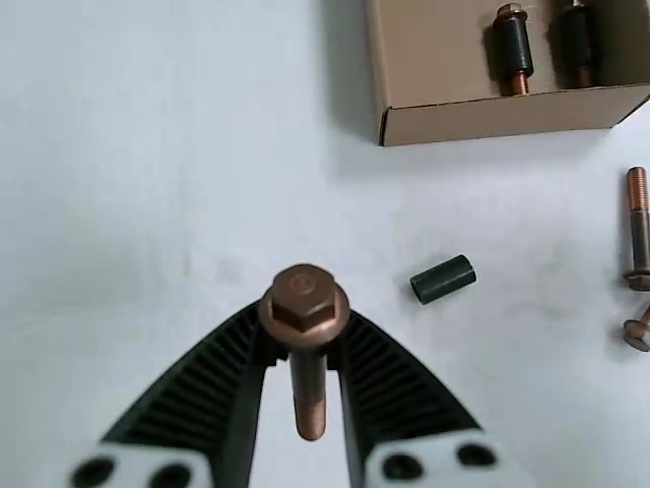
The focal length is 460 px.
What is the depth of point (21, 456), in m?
0.275
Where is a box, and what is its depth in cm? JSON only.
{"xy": [507, 115], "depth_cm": 26.4}
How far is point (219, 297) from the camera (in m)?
0.286
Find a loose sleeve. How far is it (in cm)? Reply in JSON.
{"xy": [443, 281], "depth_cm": 26.2}
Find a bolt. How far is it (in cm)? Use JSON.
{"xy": [304, 336], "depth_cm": 11.1}
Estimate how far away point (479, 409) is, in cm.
26.0
